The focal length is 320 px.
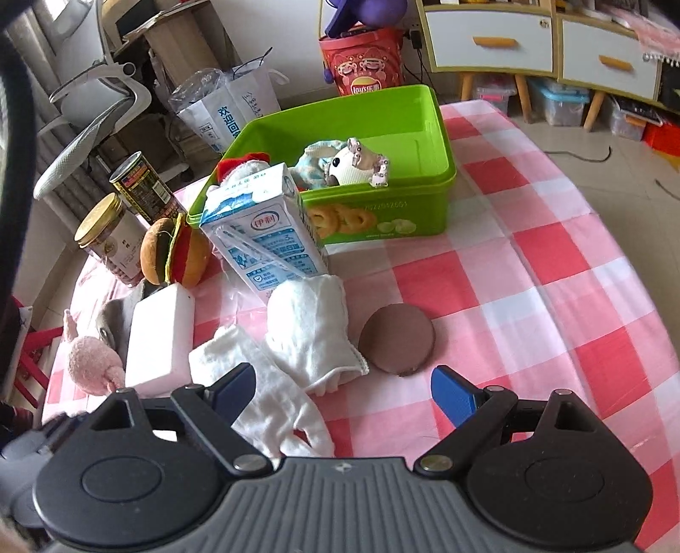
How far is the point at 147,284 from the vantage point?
0.32 meters

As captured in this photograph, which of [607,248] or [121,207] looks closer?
[607,248]

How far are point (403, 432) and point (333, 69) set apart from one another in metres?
1.08

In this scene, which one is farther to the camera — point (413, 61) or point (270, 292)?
point (413, 61)

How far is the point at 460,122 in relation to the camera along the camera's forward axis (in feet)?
1.18

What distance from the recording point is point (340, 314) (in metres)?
0.22

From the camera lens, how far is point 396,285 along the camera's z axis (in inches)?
9.84

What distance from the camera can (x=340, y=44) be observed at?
2.471ft

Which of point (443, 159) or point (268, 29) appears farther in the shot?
point (268, 29)

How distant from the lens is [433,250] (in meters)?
0.26

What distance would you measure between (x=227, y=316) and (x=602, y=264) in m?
0.34

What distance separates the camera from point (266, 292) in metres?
0.26

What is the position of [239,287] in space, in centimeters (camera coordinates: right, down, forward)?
(-10.1, -0.8, 29.9)

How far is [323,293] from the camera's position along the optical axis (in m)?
0.22

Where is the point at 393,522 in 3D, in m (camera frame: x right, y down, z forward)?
(0.008, 0.036, 0.041)

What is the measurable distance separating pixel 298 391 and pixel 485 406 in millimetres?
134

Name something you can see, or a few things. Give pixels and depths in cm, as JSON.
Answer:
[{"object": "pink checked cloth", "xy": [552, 272], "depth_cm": 21.4}, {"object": "desk chair", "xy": [98, 119], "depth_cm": 72.3}]

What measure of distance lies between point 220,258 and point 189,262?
45 millimetres
